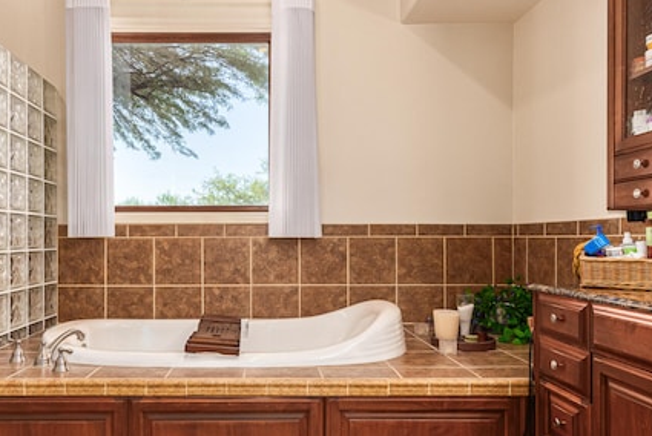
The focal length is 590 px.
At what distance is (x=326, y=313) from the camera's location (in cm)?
332

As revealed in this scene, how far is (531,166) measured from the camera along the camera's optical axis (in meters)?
3.35

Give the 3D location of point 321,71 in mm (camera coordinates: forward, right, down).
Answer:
(3413, -34, -830)

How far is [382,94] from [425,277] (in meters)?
1.07

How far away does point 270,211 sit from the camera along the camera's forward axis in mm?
3279

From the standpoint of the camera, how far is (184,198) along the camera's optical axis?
3.32m

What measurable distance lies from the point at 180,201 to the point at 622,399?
2.39 m

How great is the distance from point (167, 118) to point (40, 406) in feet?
5.92

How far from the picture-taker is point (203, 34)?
10.9ft

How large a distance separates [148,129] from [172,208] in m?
0.47

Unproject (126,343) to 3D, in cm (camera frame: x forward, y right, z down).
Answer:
(304, -106, 67)

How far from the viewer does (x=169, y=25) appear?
331 cm

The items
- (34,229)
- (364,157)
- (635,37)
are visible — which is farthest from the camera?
(364,157)

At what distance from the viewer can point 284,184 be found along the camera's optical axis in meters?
3.26

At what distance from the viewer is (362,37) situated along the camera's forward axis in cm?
345

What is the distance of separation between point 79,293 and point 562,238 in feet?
8.36

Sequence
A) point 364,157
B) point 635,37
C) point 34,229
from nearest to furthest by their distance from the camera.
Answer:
point 635,37
point 34,229
point 364,157

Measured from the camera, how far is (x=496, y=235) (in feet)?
11.6

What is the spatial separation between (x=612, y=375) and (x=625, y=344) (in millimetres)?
113

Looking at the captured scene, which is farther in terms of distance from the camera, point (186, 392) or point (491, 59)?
point (491, 59)

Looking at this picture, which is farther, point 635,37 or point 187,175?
point 187,175

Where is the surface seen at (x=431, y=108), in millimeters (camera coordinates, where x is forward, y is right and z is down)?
(3503, 596, -626)

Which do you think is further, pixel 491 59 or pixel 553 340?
pixel 491 59
